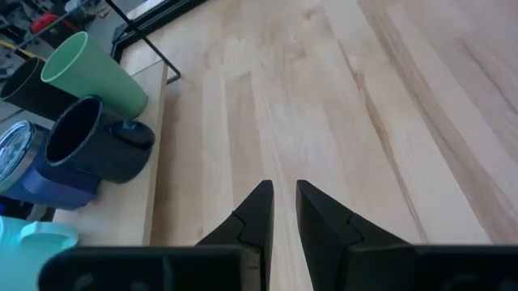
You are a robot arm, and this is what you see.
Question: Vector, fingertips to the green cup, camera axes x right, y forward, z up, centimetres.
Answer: (-24.1, 22.5, 11.8)

